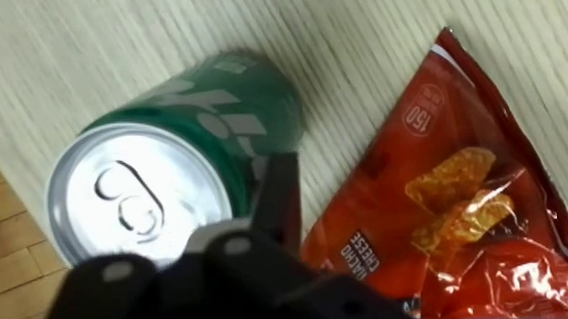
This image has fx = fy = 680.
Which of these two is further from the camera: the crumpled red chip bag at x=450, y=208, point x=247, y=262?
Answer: The crumpled red chip bag at x=450, y=208
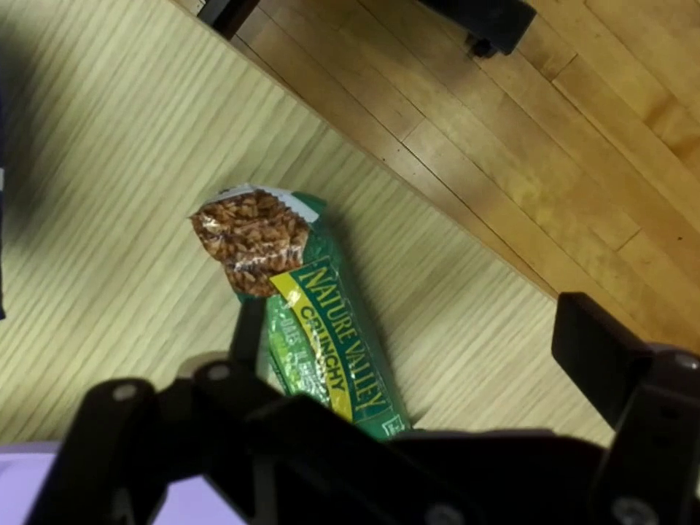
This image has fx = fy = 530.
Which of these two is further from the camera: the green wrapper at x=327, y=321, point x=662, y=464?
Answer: The green wrapper at x=327, y=321
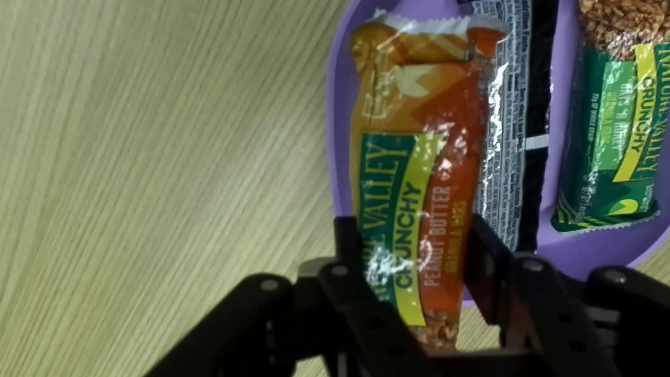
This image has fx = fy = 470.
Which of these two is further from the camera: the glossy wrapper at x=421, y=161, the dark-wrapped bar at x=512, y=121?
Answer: The dark-wrapped bar
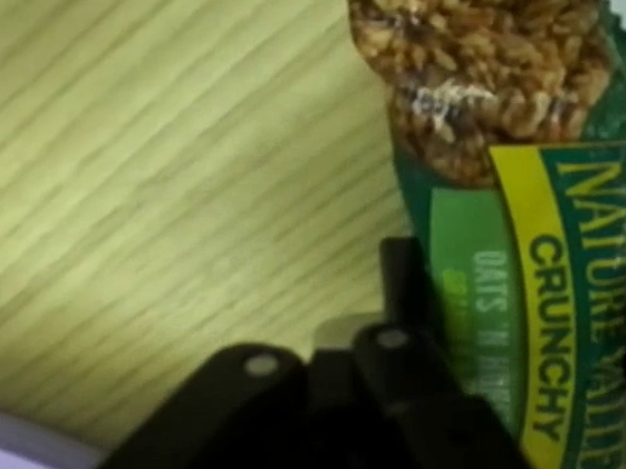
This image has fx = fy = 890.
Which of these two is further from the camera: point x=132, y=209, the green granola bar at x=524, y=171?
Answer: Point x=132, y=209
